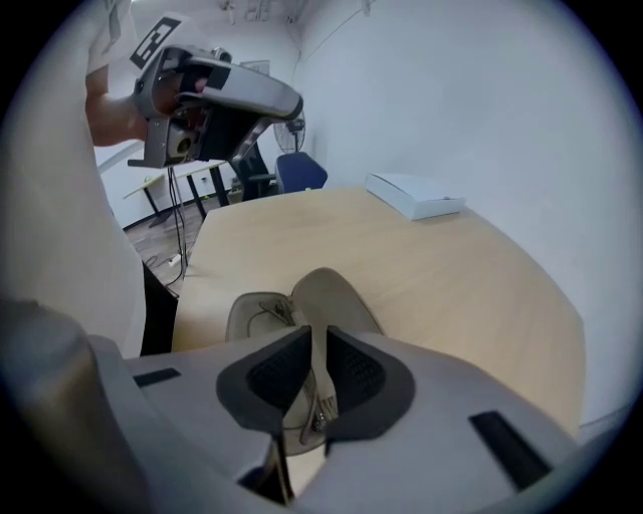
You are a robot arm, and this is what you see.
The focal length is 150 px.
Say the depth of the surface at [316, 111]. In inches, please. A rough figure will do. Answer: 60 inches from the camera.
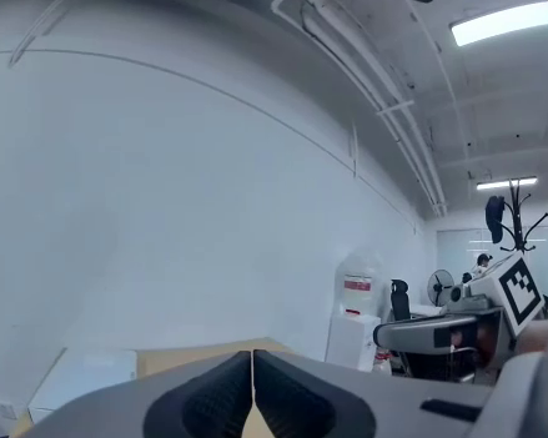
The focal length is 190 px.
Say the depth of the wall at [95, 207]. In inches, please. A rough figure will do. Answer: 22 inches from the camera.
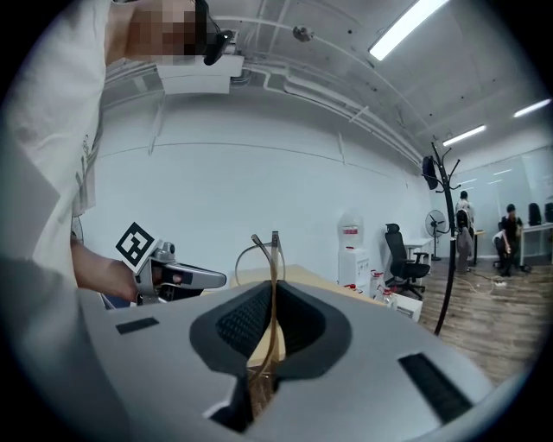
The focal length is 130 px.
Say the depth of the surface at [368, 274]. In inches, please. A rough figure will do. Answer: 53 inches from the camera.
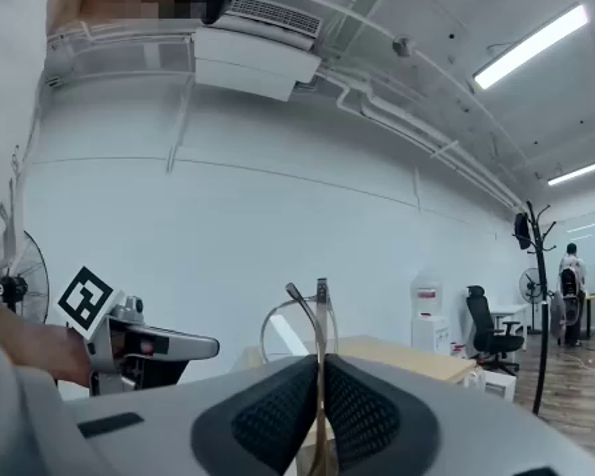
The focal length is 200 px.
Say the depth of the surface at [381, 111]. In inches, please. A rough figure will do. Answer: 68 inches from the camera.
